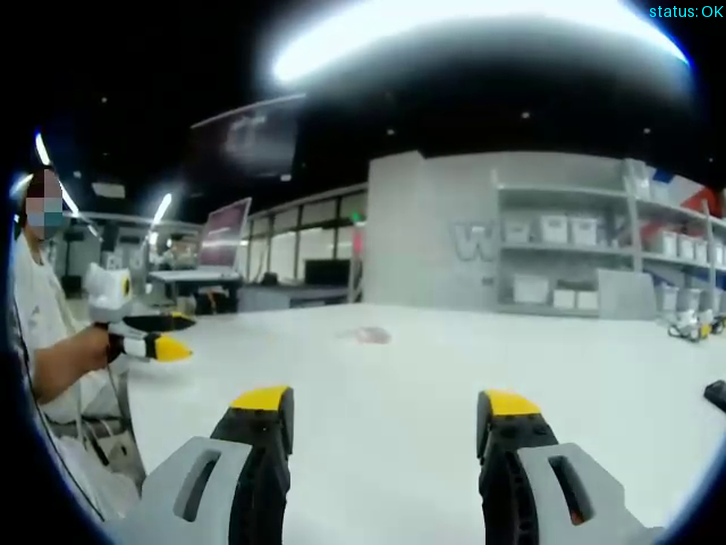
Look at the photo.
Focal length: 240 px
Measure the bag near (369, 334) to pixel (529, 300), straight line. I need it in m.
2.212
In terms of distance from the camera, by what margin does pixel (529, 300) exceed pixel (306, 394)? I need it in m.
1.844
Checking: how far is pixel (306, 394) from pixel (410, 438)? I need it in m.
0.139
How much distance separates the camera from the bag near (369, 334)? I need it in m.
0.532
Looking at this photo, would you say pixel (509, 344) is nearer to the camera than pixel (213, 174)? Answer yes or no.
Yes.
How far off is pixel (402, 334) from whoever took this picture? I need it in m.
0.641
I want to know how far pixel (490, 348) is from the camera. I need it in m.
0.498
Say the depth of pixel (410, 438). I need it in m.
0.184
